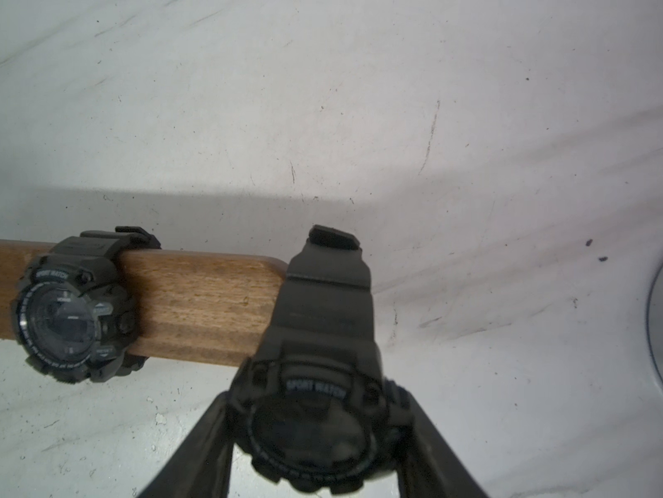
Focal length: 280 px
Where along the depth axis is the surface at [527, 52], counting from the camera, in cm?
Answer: 22.9 cm.
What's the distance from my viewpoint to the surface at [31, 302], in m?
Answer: 0.114 m.
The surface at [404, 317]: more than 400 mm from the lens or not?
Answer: No.
